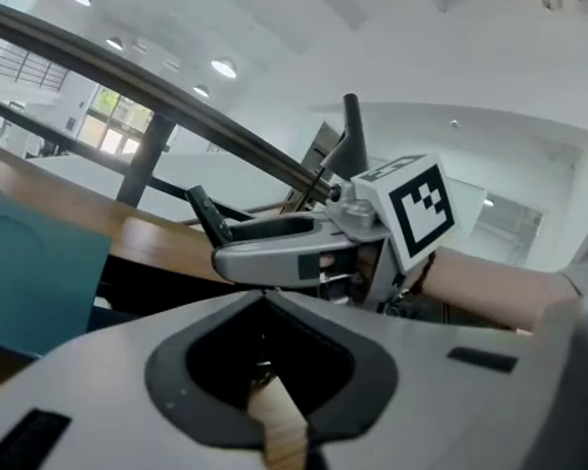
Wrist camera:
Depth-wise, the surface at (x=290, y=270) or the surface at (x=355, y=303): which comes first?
the surface at (x=290, y=270)

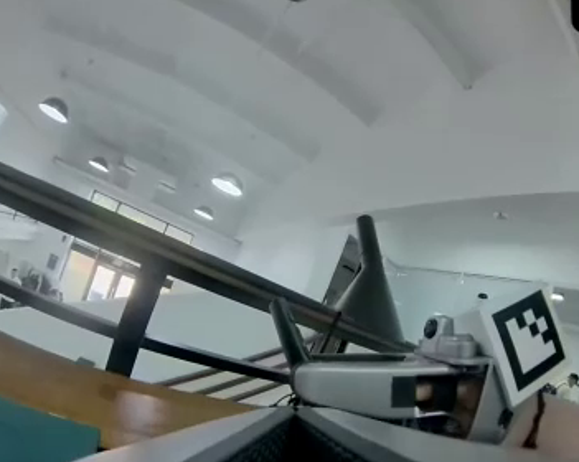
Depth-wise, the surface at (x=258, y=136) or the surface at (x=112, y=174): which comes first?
the surface at (x=258, y=136)

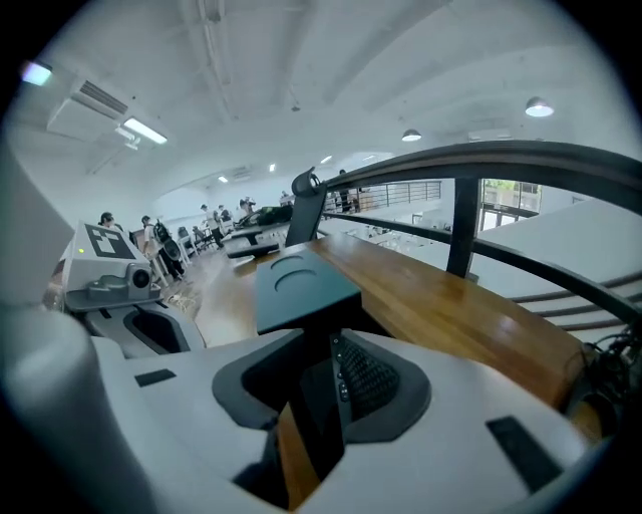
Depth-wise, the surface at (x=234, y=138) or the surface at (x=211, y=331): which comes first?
the surface at (x=211, y=331)

